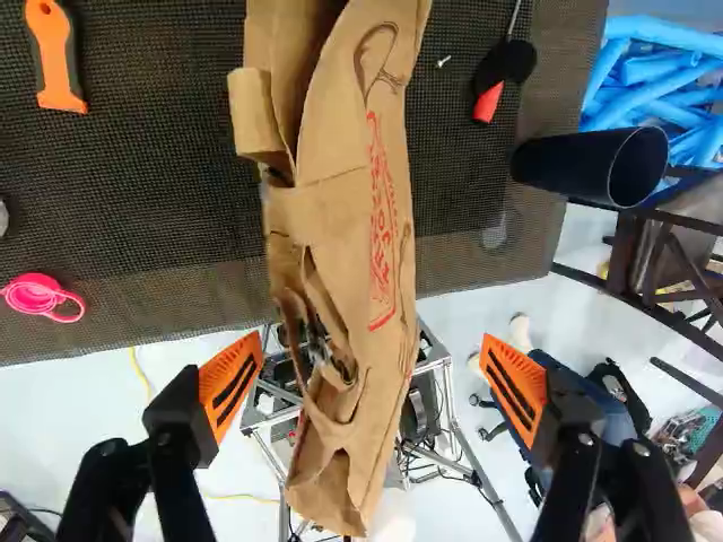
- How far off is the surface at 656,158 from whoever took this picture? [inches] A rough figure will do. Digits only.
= 12
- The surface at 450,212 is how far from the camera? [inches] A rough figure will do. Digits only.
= 17
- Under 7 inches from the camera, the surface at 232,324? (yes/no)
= No
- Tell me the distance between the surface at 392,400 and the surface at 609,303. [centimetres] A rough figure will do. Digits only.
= 208
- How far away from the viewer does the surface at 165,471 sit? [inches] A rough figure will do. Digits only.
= 4
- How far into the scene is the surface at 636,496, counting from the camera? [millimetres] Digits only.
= 85
